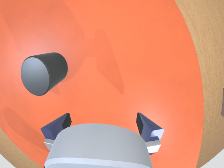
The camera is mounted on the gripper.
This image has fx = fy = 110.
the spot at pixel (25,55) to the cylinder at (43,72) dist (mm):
85
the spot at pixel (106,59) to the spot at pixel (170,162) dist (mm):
331
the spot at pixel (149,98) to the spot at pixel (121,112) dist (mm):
47
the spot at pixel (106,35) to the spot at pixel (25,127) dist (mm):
248
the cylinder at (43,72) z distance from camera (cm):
8.4
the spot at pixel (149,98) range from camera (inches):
5.8
